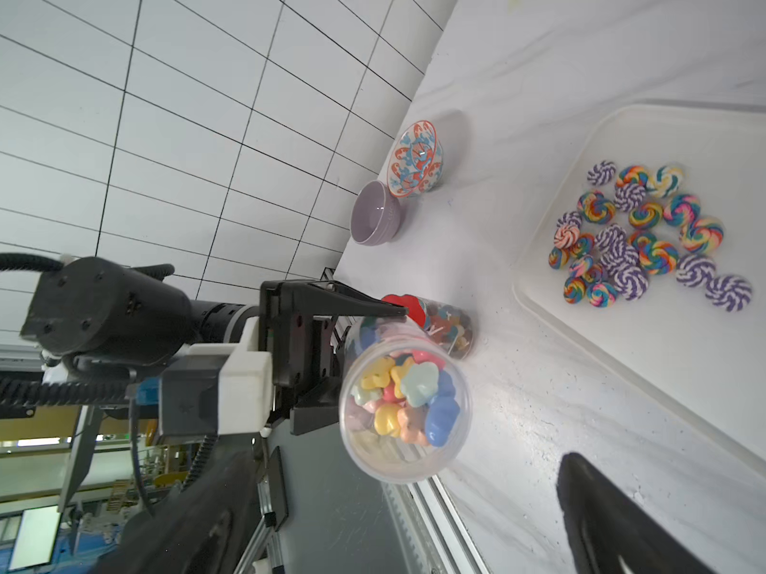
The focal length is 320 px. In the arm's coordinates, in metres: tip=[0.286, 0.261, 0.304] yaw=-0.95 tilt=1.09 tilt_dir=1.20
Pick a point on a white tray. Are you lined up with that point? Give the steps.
White tray: pixel (762, 373)
Going straight down, the gripper lands at: (642, 440)
Offset right in the picture ≈ 0.084 m
Offset up in the picture ≈ 0.046 m
Picture right, in the arm's axes = (cos(yaw), sin(yaw)) = (cos(-0.95), sin(-0.95)) = (0.582, -0.813)
Picture up, in the arm's axes = (-sin(yaw), cos(yaw)) = (0.813, 0.582)
Move = offset right × picture right + offset up × picture up = 0.084 × (0.582, -0.813) + 0.046 × (0.813, 0.582) = (0.086, -0.042) m
New position = tip + move = (0.286, 0.261) + (0.086, -0.042) = (0.372, 0.219) m
Distance to move = √(0.086² + (-0.042)²) = 0.096 m
Lined up (within 0.02 m)? 0.096 ≥ 0.02, so no
